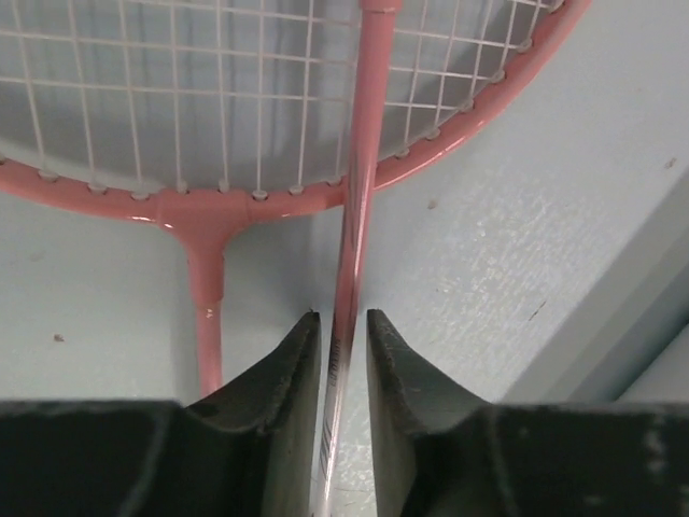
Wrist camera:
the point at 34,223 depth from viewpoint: 115 millimetres.
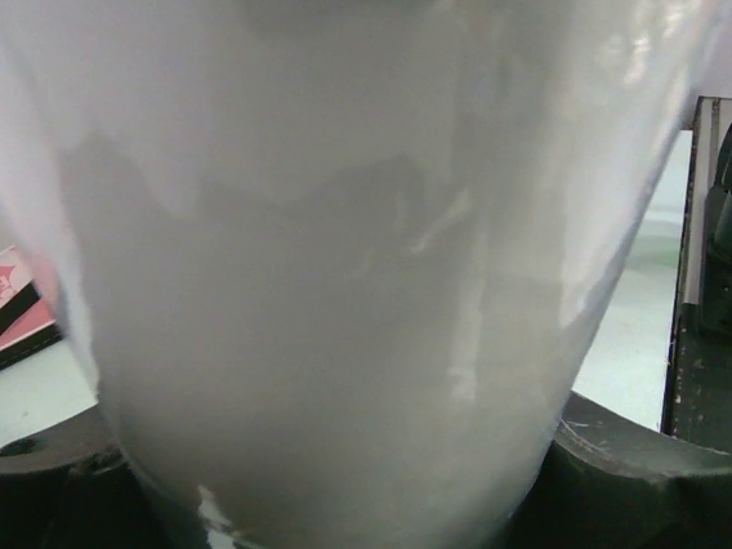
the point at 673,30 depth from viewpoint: 44 millimetres.
